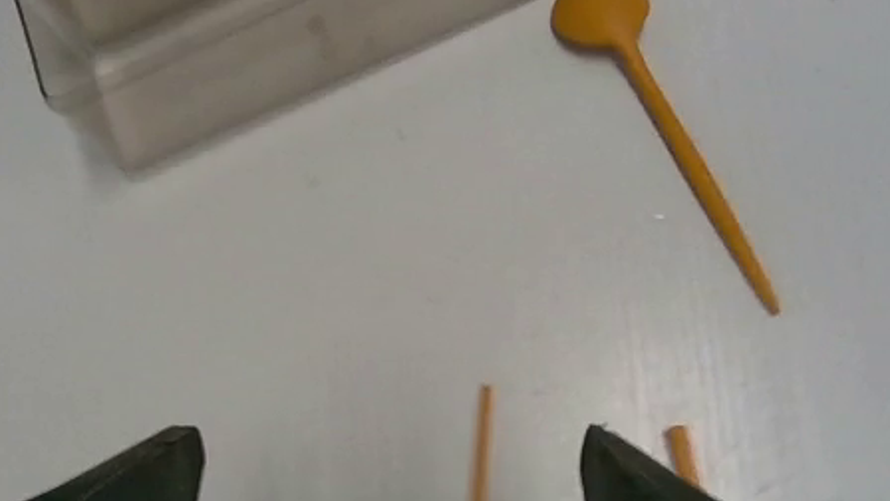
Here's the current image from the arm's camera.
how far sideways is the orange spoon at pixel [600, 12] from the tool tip Right: 8.4 cm
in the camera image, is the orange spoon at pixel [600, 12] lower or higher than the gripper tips Higher
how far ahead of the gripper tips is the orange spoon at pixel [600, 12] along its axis 25.5 cm
